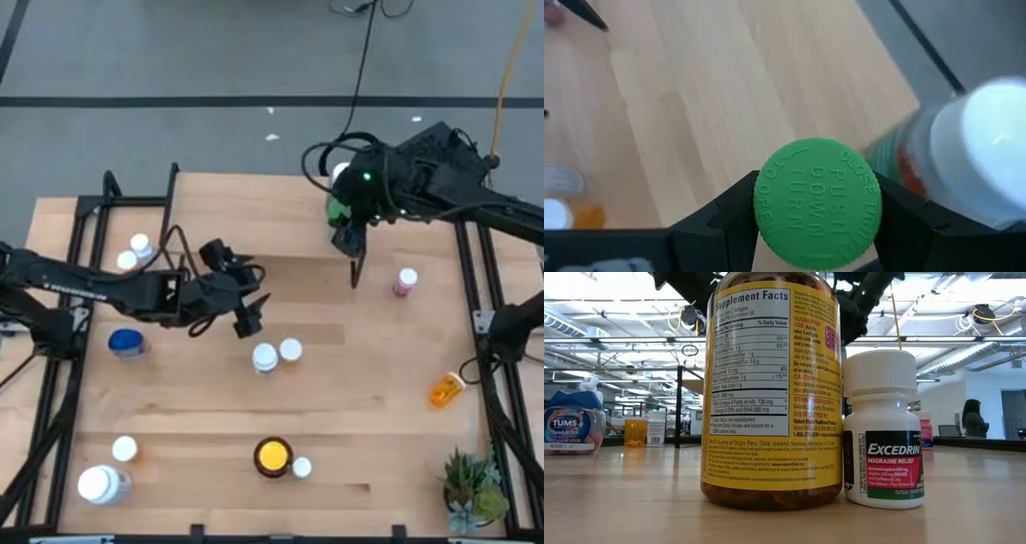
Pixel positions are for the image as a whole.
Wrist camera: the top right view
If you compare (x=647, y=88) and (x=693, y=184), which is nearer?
(x=693, y=184)

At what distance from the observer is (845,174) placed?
0.256 feet

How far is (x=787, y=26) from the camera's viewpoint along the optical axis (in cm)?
23.0

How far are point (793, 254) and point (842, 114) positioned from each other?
0.148 meters

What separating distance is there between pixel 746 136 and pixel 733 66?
6.4 cm

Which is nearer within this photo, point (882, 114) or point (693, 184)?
point (882, 114)

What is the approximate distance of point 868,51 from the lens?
0.751 ft

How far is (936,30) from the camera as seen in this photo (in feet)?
5.117

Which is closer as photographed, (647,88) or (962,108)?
(962,108)

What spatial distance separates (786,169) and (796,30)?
7.34 inches

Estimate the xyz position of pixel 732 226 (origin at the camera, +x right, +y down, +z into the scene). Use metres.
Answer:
(-0.014, 0.023, 0.064)

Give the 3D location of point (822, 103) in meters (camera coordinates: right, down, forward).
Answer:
(0.031, -0.028, 0.207)

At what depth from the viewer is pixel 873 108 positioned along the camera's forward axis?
8.25 inches

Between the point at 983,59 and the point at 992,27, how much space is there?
0.291 meters

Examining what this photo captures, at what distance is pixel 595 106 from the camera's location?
0.337 metres

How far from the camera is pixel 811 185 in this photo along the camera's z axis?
0.255 ft

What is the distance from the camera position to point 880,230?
0.274ft
